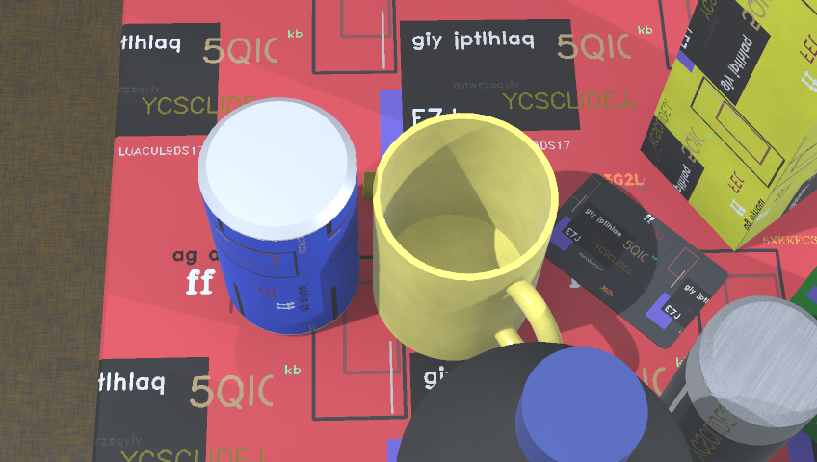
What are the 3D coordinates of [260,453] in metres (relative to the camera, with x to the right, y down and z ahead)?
(-0.069, 0.104, 0.630)

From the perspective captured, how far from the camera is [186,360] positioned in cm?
64.8

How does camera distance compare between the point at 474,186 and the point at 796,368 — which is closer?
the point at 796,368

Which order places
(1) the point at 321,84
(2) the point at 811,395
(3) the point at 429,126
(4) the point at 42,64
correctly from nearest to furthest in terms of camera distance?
(2) the point at 811,395 < (3) the point at 429,126 < (1) the point at 321,84 < (4) the point at 42,64

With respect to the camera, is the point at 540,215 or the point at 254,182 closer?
the point at 254,182

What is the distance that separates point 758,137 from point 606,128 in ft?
0.396

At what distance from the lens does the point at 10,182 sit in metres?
1.665

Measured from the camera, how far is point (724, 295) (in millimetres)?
668

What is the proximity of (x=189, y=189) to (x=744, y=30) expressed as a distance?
0.940 ft

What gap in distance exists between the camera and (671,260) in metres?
0.674

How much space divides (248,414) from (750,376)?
0.797ft

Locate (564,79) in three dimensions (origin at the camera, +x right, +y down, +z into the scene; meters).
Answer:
(0.082, -0.080, 0.717)

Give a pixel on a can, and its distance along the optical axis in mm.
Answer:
[283, 213], 547 mm

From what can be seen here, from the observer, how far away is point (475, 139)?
60.4 centimetres

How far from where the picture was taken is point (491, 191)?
2.113ft

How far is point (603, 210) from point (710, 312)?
74mm

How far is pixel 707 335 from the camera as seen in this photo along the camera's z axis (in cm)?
51.9

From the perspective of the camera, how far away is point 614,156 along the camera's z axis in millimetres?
698
